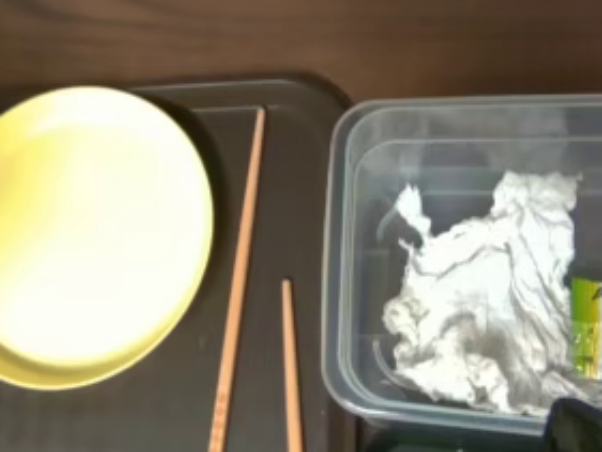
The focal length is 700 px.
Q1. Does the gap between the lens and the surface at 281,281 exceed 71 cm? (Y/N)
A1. N

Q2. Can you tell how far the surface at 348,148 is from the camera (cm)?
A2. 30.4 cm

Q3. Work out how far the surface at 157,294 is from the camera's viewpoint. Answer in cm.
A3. 39.8 cm

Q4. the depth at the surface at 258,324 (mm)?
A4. 389 mm

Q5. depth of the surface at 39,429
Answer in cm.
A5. 38.7 cm

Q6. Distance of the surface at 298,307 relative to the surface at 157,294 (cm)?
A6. 8.2 cm

